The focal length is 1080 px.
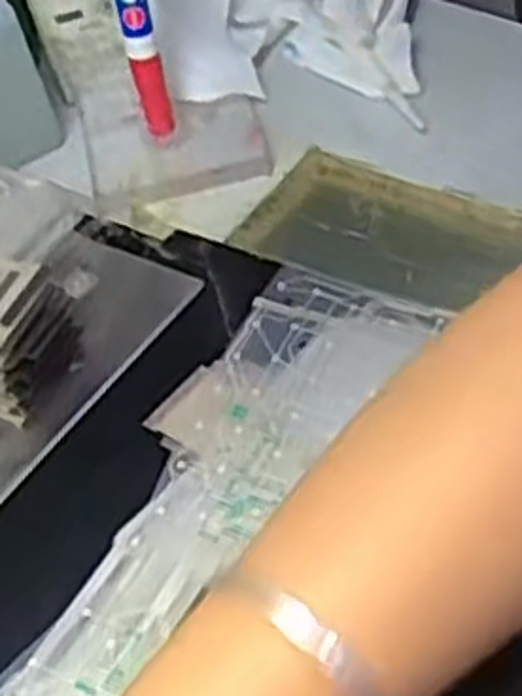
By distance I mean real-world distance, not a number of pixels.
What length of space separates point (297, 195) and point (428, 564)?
28.4 centimetres

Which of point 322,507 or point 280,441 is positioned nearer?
point 322,507

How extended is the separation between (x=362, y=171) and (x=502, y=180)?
0.067 meters

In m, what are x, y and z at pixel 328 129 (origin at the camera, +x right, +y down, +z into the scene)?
(0.035, -0.110, 0.550)

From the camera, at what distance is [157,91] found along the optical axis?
529mm

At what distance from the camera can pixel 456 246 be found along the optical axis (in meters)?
0.471

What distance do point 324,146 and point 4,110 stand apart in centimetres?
15.5

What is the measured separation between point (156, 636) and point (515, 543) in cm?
14.3

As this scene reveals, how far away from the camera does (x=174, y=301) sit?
0.486m

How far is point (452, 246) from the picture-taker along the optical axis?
47.1cm

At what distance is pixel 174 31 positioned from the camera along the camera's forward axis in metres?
0.552

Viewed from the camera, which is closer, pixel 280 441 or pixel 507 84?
pixel 280 441

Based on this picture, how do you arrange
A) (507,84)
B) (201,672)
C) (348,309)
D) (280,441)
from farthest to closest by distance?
1. (507,84)
2. (348,309)
3. (280,441)
4. (201,672)

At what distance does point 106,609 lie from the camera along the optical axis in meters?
0.362

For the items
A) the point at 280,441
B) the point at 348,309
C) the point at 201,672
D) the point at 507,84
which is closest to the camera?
the point at 201,672

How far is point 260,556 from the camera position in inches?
10.68

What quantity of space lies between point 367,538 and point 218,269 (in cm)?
24.6

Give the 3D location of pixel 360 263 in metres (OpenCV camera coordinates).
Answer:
(0.044, -0.037, 0.470)

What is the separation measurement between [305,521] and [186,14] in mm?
361

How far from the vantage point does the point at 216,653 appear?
250 mm

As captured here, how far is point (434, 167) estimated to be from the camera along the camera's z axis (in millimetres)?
517

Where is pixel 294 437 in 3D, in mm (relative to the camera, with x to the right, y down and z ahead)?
(13, 33, 393)
